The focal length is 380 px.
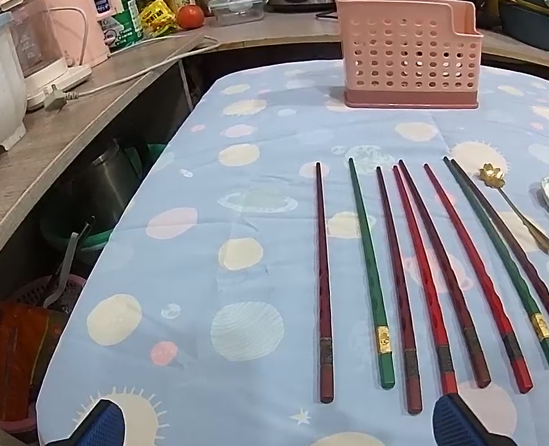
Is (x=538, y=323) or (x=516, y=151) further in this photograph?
(x=516, y=151)

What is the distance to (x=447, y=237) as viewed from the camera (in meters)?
0.278

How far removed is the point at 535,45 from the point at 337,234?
33.53 inches

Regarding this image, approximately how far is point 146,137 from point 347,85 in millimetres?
544

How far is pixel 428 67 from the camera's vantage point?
42.9 centimetres

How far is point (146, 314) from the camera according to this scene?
25.9cm

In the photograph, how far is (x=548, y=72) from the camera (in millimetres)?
666

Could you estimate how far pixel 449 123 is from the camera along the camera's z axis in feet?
1.376

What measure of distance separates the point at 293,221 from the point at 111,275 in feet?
0.523

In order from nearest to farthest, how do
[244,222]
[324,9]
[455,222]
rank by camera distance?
[455,222] → [244,222] → [324,9]

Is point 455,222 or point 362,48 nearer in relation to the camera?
point 455,222

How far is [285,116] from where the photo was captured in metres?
0.479

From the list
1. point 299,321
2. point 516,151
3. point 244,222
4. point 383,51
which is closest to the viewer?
point 299,321

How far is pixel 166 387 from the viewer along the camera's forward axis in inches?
8.32

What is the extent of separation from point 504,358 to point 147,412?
0.735ft

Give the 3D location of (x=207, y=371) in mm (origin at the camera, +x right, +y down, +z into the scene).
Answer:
(-42, 91, 217)

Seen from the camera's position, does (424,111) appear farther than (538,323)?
Yes

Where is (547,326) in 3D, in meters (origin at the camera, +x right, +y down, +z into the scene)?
(0.187, 0.062, 0.202)

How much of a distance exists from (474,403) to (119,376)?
0.734 ft

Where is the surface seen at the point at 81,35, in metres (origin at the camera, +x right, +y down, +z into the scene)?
(-0.390, -0.406, 0.643)

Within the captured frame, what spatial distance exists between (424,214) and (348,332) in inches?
5.14

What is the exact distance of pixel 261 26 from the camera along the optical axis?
32.97 inches

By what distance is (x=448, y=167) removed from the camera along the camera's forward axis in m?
0.350
